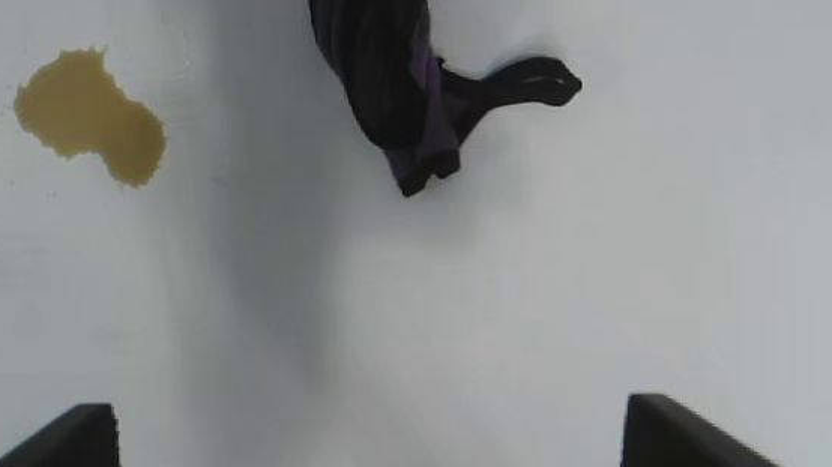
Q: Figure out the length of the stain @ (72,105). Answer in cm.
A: Roughly 8.6 cm.
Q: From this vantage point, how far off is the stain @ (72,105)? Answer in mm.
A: The stain @ (72,105) sits about 407 mm away.
